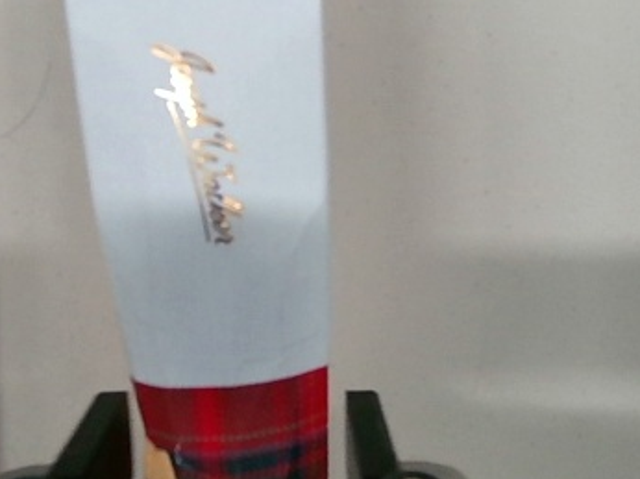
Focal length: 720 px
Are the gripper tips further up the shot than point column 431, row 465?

Yes.

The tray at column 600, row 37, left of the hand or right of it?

Should be right.

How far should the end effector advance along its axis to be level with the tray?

3.8 cm.

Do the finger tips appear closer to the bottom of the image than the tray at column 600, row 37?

Yes.

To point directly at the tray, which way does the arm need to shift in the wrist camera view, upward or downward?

Head up to aim at the tray.

